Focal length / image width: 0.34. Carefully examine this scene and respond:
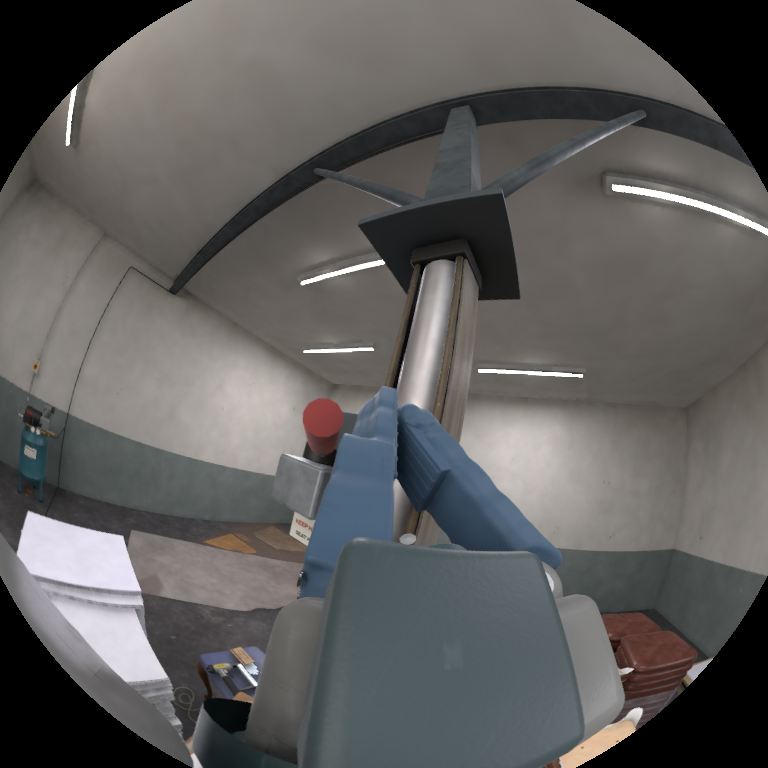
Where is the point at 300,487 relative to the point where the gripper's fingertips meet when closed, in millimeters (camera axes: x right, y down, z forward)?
(-81, 77, 65)

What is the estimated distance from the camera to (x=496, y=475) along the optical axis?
3100 millimetres

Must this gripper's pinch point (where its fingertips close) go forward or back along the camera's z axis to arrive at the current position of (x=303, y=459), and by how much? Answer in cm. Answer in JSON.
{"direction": "forward", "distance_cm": 9.7}

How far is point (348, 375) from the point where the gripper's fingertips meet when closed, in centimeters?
426.0

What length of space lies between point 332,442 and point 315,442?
0.036ft

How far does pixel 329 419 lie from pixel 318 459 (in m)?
0.119

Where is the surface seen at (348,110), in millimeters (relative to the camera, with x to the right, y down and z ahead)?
(-153, -1178, 656)

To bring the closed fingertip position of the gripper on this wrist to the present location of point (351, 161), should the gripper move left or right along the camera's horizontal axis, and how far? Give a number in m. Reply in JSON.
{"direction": "left", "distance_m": 0.146}

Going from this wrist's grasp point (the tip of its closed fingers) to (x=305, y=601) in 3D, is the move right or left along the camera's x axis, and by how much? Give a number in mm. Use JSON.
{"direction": "left", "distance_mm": 19}

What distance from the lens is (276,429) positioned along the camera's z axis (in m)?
3.986

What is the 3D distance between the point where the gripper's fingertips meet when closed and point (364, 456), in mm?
68

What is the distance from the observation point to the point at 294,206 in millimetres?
1263

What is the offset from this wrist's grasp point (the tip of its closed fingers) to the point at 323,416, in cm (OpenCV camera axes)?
(-3.6, 0.0, -1.6)

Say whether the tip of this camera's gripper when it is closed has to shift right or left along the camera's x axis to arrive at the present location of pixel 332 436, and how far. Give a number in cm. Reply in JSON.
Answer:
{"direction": "left", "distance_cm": 3.2}

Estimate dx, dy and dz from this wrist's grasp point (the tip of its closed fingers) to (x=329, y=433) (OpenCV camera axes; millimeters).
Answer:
(-32, 8, -19)

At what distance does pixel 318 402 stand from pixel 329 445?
0.034 meters

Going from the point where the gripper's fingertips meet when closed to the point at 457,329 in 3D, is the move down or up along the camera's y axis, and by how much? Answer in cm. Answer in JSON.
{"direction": "up", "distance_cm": 6.3}

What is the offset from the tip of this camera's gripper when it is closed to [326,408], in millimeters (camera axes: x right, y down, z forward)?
(-35, -4, -14)

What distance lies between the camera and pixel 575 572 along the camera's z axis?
2.014 m

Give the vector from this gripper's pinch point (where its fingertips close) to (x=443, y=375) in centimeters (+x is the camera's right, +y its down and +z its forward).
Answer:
(4.1, -2.4, 4.4)
